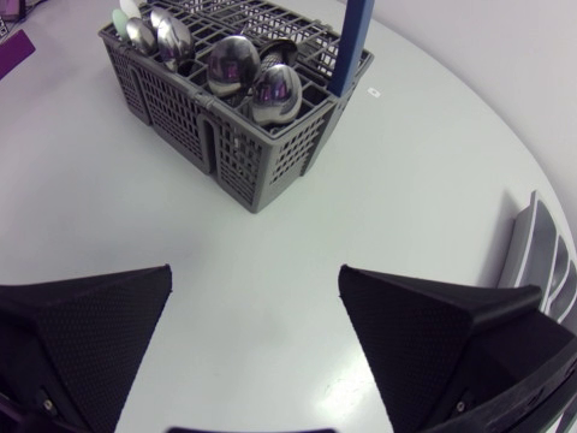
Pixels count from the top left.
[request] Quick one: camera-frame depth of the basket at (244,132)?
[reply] About 15.4cm.
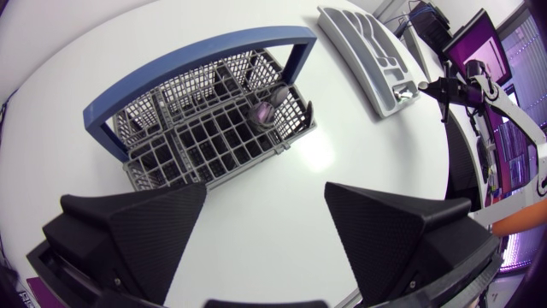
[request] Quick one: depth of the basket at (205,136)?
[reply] About 20.7cm.
